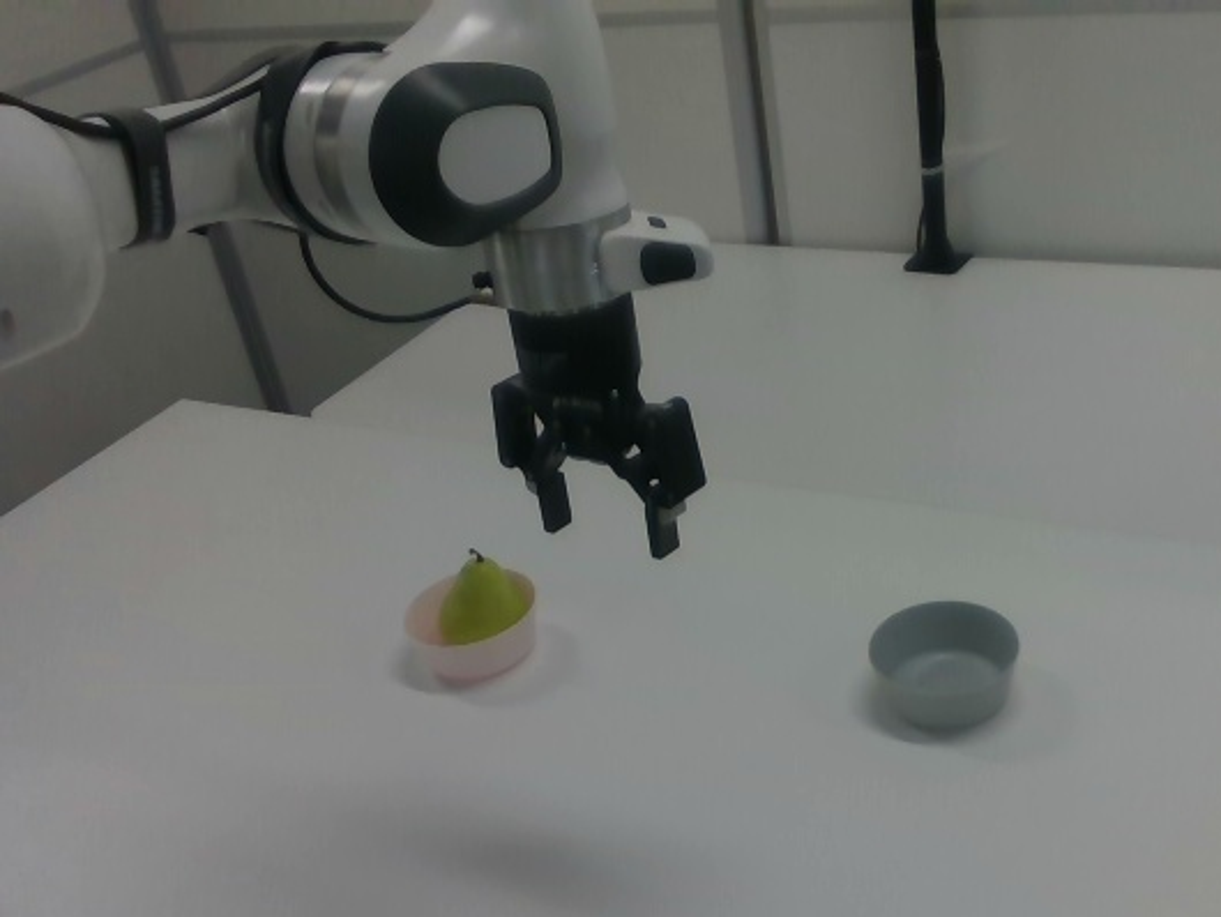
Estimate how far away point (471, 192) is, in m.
0.700
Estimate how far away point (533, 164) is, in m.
0.722
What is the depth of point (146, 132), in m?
0.691
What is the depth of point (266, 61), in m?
0.760
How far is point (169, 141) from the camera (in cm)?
70.1
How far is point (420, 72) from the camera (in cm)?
68.4
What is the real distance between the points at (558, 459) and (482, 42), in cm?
28.7
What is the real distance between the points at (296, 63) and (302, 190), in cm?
7.4
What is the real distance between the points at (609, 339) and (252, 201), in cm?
20.7
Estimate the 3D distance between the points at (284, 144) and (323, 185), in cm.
3.4
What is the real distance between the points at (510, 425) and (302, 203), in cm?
21.0
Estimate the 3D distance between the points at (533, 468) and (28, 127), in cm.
39.7
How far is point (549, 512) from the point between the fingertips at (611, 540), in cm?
4.7
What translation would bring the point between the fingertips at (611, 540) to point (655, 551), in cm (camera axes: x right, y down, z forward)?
3.1, 0.8, -3.6
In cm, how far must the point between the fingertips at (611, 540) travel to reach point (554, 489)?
5.3
